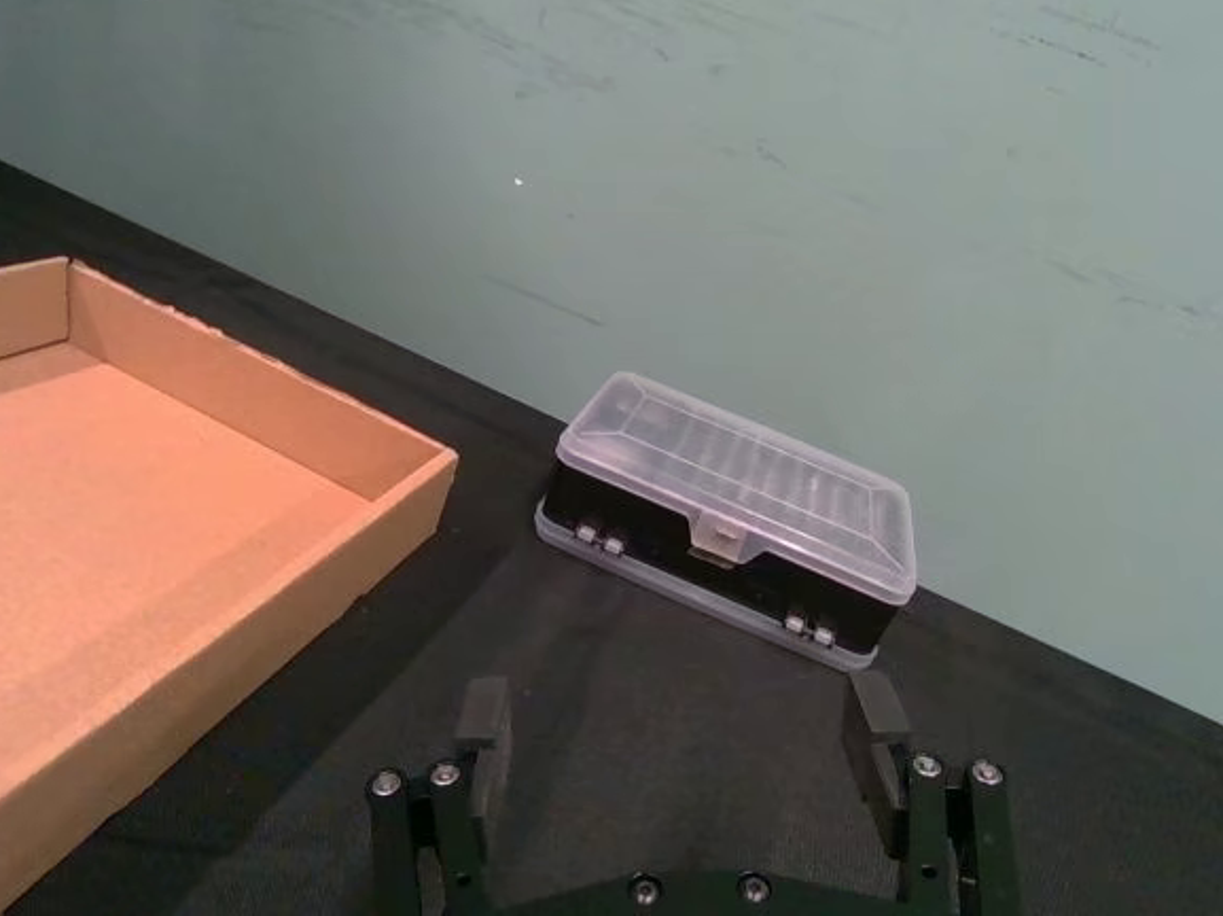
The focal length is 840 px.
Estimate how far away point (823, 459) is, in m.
0.396
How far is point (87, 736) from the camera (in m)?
0.178
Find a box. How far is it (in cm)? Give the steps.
Position in the image: (685, 497)
Edges: (557, 445), (909, 593)
Size in pixels = √((909 − 557)² + (593 − 445)²) = 382 px
Physical size ≈ 14.9 cm
Depth = focal length × physical size / size in pixels = 840 × 14.9 / 382 = 32.8 cm
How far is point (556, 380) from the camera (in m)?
0.758
